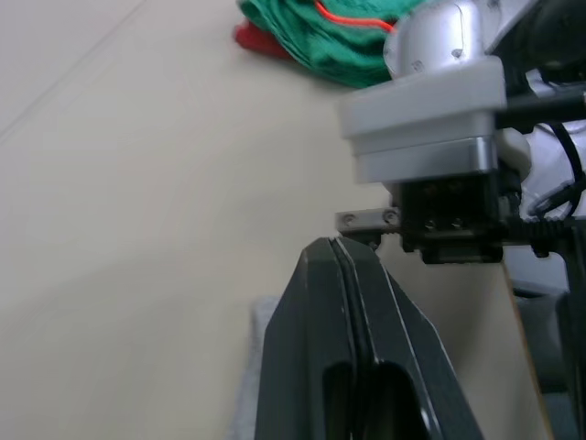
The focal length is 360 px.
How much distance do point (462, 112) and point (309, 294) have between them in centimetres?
7.0

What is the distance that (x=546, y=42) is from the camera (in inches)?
6.38

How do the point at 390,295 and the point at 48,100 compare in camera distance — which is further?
the point at 48,100

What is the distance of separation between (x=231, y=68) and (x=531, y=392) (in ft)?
1.085

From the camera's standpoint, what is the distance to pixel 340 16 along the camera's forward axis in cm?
35.0

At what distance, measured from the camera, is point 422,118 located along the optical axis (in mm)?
103

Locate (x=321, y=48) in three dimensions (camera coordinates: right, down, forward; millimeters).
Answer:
(29, -158, 334)

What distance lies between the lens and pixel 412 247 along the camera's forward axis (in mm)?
144

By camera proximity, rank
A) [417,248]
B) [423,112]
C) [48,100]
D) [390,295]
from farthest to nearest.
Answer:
1. [48,100]
2. [417,248]
3. [423,112]
4. [390,295]

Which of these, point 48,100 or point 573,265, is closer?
point 573,265

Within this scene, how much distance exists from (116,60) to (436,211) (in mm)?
342

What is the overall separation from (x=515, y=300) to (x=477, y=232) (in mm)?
123

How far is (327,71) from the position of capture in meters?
0.330

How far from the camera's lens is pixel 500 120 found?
0.371 feet

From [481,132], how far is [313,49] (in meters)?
0.272

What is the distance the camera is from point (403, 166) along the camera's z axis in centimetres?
11.0

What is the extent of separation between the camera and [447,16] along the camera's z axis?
0.563 feet

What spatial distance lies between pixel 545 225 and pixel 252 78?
0.266 metres

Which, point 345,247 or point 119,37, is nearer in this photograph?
point 345,247

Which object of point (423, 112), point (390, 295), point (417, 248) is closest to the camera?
point (390, 295)

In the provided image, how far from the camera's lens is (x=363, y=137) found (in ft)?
0.363

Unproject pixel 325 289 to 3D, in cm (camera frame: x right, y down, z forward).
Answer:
(0.6, 1.3, 6.8)

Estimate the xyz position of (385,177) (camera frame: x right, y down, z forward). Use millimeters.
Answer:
(29, -13, 113)
